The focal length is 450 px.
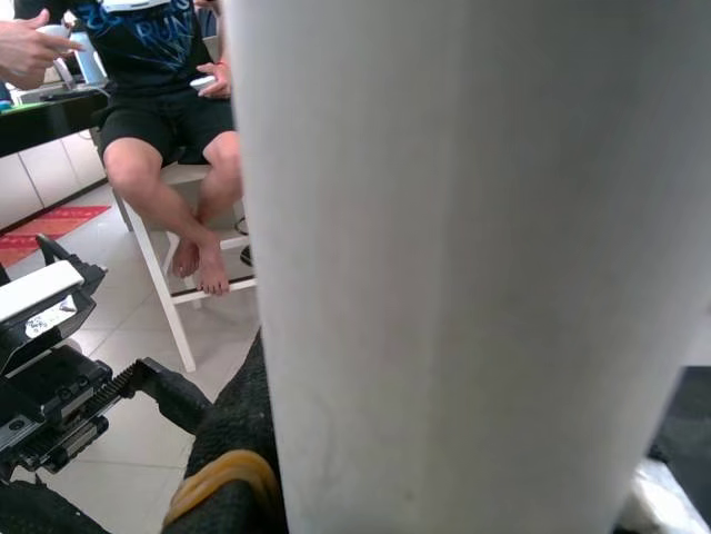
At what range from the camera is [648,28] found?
0.115 ft

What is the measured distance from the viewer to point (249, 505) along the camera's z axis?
0.203 feet

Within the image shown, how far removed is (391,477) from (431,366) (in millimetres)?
19

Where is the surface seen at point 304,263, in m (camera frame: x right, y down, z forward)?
(-0.006, 0.000, 0.050)

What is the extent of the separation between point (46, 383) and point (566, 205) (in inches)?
10.01

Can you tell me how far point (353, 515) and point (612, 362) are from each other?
40 mm

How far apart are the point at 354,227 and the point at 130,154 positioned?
3.471ft

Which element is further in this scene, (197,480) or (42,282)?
(42,282)

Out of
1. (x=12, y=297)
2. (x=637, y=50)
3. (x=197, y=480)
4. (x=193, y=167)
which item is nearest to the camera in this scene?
(x=637, y=50)

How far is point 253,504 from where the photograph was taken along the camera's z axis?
6.3 centimetres

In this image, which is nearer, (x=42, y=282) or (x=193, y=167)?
(x=42, y=282)

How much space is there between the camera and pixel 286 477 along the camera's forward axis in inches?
2.59

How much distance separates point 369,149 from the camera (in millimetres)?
43

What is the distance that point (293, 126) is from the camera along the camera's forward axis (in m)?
0.046

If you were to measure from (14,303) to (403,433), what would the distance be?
19.2 cm

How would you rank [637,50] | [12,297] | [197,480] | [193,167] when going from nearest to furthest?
[637,50] → [197,480] → [12,297] → [193,167]

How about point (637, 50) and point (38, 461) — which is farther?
point (38, 461)

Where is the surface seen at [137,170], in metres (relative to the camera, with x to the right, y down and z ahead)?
(-0.469, -0.191, 0.948)

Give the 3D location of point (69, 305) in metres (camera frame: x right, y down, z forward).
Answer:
(-0.127, 0.020, 0.195)

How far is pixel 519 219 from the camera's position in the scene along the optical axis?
42 mm

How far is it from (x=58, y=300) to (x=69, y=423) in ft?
0.257

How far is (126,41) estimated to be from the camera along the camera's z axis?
1.019 meters

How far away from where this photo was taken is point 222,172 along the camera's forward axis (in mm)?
1049
